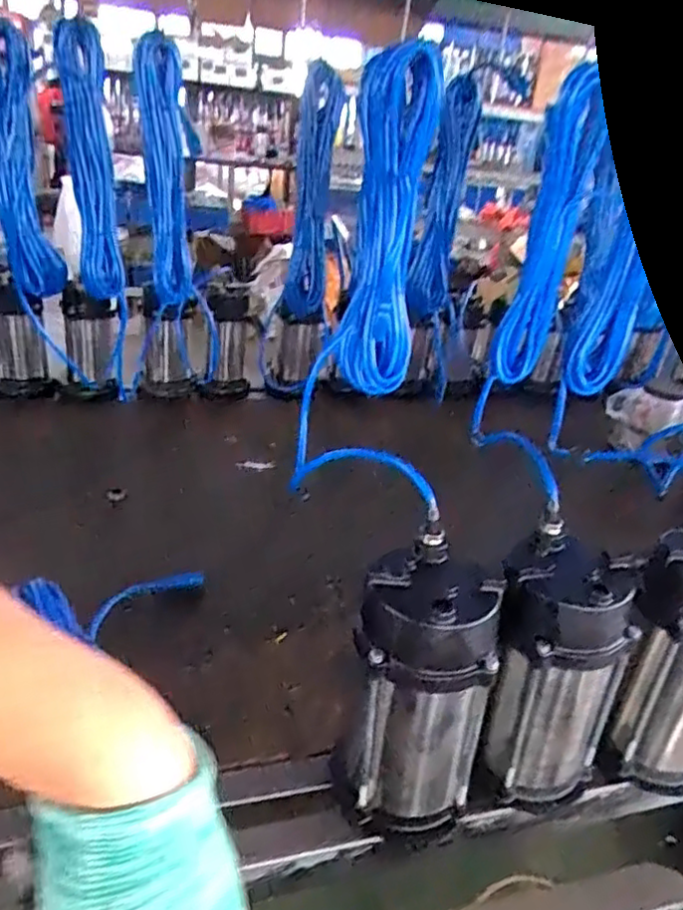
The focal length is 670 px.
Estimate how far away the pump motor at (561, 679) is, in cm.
65.5
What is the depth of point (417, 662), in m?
0.57
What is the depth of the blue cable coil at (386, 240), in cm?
74.8
